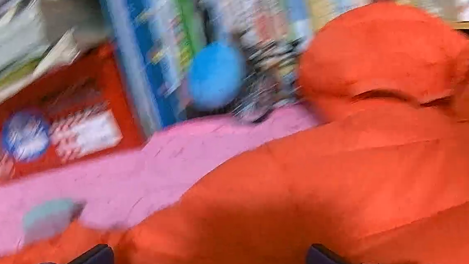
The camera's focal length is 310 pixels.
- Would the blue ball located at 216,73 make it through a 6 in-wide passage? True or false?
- true
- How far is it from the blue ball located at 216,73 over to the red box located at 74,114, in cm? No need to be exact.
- about 19 cm
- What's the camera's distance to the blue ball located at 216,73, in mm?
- about 325 mm
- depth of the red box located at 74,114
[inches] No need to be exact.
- about 15 in
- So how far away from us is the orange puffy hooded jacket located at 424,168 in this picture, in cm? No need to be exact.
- about 15 cm
